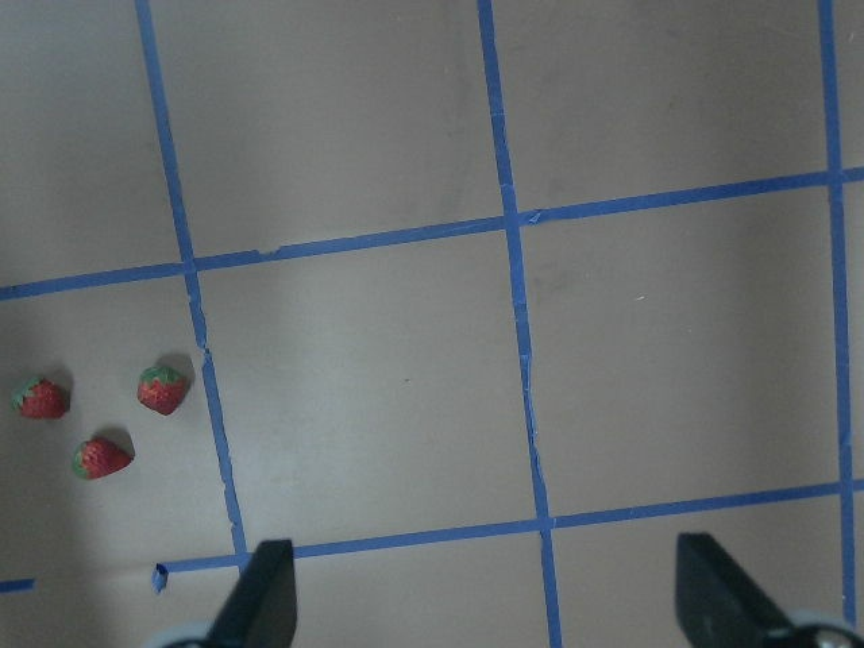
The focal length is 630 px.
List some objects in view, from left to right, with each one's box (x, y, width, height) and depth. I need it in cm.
red strawberry: [12, 377, 56, 41], 46.1 cm
red strawberry: [72, 437, 60, 42], 46.5 cm
red strawberry: [138, 366, 50, 50], 45.5 cm

